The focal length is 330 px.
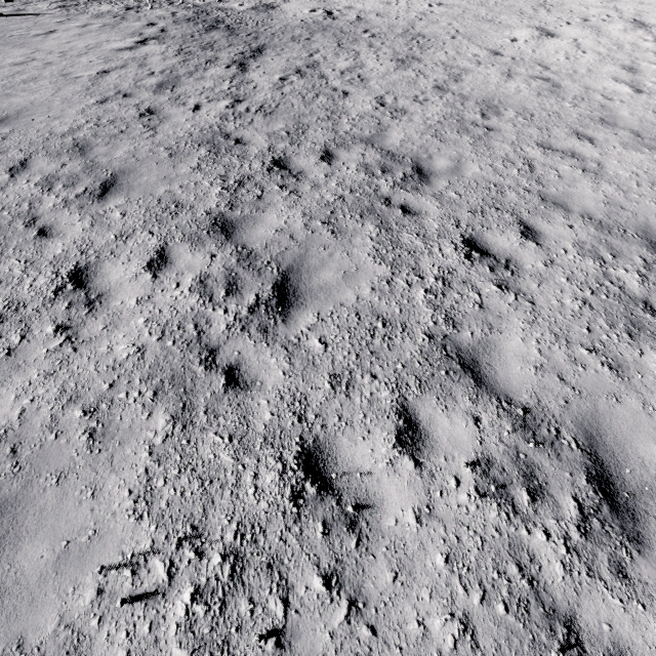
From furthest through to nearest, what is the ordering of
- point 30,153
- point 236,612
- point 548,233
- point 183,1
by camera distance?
point 183,1
point 30,153
point 548,233
point 236,612

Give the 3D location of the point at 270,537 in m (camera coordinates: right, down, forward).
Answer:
(-0.51, 1.83, 2.87)

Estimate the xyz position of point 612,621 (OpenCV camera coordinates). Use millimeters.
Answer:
(2281, 2355, 2631)

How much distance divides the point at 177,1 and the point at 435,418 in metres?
27.4

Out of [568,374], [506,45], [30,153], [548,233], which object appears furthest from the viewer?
[506,45]

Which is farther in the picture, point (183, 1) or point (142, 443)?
point (183, 1)

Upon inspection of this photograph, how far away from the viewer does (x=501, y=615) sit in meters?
2.64

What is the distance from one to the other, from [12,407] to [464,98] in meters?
11.3

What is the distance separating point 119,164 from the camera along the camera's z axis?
6363 millimetres

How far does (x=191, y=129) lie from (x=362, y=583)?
8.84 meters

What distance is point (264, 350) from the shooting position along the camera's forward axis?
13.0 ft

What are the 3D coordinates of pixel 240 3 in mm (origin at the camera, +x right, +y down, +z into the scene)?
(-4951, -18329, 18531)

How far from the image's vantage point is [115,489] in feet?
9.96

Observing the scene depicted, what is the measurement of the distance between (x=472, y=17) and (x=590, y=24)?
15.4 ft

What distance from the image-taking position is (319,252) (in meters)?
5.02

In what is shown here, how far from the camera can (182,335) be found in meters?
4.03

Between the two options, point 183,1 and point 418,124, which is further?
point 183,1

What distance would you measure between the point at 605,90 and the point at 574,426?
10531 millimetres

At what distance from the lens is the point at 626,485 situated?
10.5 feet

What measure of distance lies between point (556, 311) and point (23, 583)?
6.23m

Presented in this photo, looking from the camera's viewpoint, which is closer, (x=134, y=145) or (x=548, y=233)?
(x=548, y=233)

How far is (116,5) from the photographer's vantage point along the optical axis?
58.7 ft

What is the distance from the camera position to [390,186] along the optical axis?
6203mm
